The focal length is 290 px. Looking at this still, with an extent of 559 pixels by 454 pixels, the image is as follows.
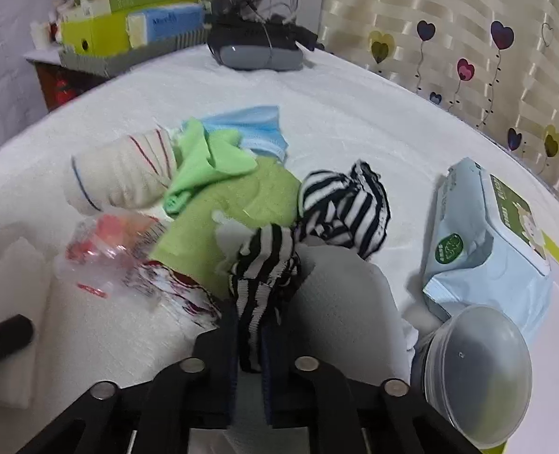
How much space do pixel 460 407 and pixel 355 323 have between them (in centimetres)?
6.2

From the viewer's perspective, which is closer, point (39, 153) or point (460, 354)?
point (460, 354)

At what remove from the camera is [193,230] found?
139 millimetres

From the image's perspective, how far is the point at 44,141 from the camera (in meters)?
0.226

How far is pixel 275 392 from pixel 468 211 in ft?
0.562

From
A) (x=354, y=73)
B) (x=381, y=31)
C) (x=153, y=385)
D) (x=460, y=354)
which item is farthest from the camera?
(x=381, y=31)

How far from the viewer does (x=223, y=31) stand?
13.44 inches

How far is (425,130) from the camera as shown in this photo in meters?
0.343

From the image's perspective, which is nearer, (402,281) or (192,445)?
(192,445)

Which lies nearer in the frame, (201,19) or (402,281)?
(402,281)

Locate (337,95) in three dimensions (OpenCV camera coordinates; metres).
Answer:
(0.081, -0.175, 0.356)

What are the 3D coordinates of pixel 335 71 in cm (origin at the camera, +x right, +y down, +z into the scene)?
(9.8, -25.2, 41.9)

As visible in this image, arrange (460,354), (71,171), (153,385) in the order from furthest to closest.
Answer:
(71,171), (460,354), (153,385)

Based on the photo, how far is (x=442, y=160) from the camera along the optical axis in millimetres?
300

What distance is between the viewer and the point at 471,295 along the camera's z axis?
132 mm

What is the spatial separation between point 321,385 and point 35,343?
0.153m

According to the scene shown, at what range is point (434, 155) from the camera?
0.994ft

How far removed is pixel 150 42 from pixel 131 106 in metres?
0.214

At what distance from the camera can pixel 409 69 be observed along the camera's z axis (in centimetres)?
51.4

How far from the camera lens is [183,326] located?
0.144 m

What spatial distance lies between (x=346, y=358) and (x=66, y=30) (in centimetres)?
66.4

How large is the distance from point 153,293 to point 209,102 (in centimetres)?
23.1

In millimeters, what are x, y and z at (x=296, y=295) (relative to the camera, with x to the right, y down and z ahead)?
(7, 28, 117)
